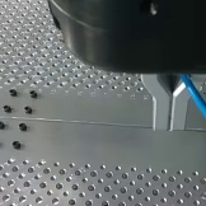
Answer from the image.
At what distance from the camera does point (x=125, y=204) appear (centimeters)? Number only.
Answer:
46.6
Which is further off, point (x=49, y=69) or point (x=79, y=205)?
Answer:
point (x=49, y=69)
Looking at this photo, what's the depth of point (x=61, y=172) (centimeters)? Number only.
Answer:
50.3
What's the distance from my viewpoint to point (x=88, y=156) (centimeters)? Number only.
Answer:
51.2
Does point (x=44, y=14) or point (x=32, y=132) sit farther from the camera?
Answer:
point (x=44, y=14)
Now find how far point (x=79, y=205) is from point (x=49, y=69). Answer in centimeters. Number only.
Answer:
23.9
